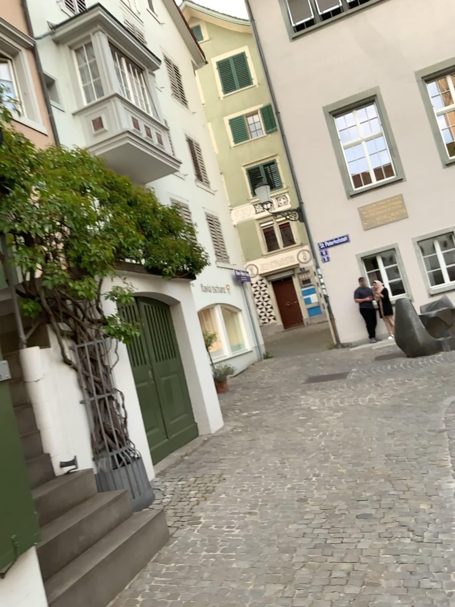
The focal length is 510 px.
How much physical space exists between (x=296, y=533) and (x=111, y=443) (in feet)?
6.00

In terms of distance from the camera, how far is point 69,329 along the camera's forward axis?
433 centimetres

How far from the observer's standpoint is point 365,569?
2.82 meters

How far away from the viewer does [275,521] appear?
11.9 feet

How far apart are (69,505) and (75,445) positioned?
0.88 metres

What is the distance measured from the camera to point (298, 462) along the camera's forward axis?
4.87m

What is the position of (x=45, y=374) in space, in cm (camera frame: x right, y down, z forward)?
(-145, 58, 402)

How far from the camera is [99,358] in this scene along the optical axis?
4.58m

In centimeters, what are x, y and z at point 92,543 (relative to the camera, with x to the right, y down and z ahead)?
(-85, 150, 317)

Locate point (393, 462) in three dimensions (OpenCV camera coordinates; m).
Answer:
(1.44, 1.40, 4.45)

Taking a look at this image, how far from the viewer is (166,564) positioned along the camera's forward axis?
3264 millimetres

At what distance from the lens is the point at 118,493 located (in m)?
3.72

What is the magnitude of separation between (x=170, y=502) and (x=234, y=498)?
555mm

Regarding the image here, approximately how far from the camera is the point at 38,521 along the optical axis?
3.01 meters

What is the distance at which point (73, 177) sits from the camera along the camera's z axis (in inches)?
175
